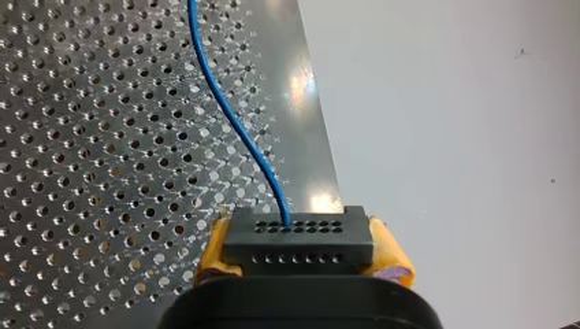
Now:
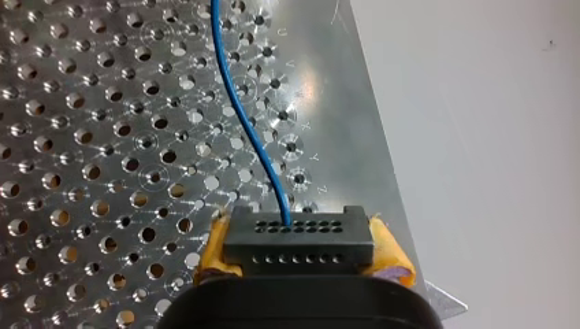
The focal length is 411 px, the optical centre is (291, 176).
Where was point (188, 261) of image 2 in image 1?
[198, 224]
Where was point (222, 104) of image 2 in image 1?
[222, 125]
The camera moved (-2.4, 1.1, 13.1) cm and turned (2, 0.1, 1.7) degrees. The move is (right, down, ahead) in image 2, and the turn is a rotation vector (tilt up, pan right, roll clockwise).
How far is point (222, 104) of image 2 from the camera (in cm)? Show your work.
Same point in image 1: (222, 125)
Lens distortion: small
Corrected for the turn = (222, 125) rotated by (-2, -0.1, -1.7) degrees = (220, 142)
Shift in y = 142 − 104 = 38 px
Pixels from centre = 142 − 176 = -34 px
Depth = (focal length × move down − pixels from centre × move ahead) ÷ shift = (411 × 1.1 − (-34) × 13.1) ÷ 38 = (452.1 − (-445.4)) ÷ 38 = 897.5 ÷ 38 = 23.6 cm
